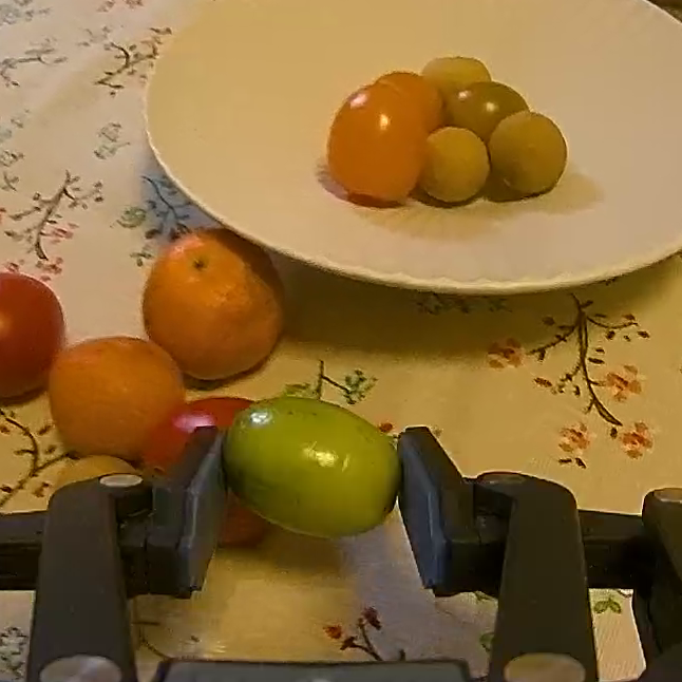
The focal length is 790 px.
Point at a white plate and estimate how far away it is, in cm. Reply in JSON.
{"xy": [633, 178], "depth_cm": 24.6}
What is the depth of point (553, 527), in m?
0.08
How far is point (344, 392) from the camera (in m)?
0.22
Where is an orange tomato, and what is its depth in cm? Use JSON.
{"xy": [379, 141], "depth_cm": 24.4}
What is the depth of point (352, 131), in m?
0.25
